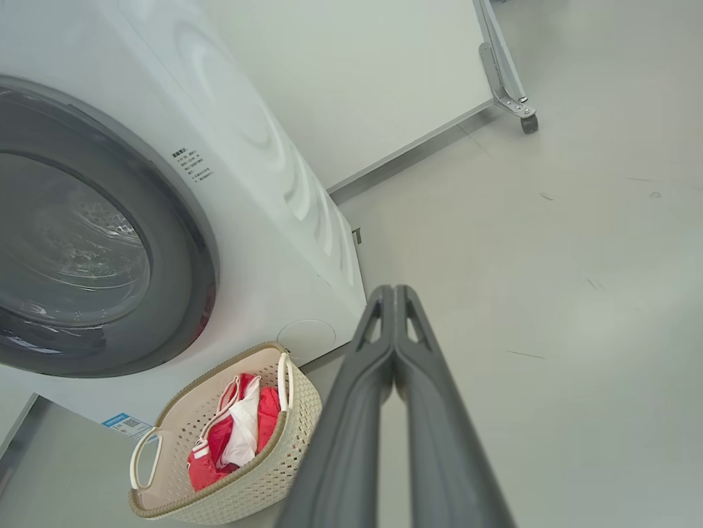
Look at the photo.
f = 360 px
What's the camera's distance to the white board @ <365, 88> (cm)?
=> 103.0 cm
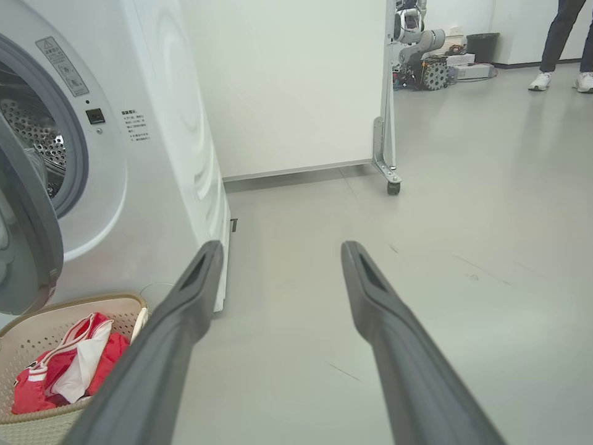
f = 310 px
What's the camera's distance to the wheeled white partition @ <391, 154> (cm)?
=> 116.3 cm
